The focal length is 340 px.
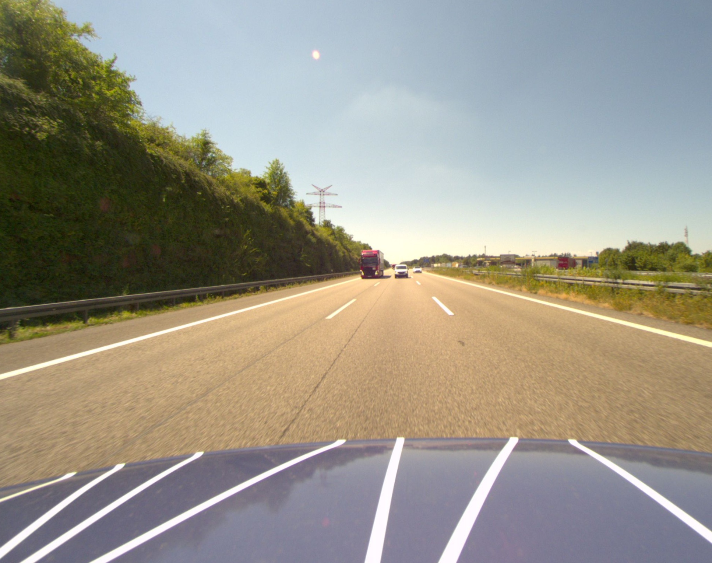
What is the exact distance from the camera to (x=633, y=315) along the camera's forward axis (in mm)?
8587

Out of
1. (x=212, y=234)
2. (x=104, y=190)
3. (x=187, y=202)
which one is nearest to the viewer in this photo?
(x=104, y=190)

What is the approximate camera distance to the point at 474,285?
2389 centimetres

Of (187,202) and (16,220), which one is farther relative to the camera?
(187,202)

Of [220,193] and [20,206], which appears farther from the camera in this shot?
[220,193]

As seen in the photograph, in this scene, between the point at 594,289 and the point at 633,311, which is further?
the point at 594,289

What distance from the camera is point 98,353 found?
7.96 m

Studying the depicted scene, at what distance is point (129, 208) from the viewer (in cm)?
1798

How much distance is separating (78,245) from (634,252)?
80.6 metres

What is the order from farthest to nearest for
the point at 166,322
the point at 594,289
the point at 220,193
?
the point at 220,193
the point at 594,289
the point at 166,322

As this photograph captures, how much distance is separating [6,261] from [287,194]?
39.1 metres

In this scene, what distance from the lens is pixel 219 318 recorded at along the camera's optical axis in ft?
41.3

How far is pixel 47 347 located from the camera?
355 inches

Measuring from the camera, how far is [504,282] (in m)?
22.5

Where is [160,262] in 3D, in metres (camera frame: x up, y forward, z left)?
(1.00, 18.87, 9.84)

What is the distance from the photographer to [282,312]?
43.6ft

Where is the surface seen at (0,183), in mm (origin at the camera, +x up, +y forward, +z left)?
(3265, 12726, 11536)

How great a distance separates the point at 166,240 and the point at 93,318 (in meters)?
7.30

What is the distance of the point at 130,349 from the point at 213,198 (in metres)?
19.5

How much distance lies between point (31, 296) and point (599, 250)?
86.4 m

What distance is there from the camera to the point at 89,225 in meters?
15.7

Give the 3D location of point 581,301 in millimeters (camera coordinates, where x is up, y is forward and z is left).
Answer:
(-763, 11793, -8671)

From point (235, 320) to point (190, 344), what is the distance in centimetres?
336
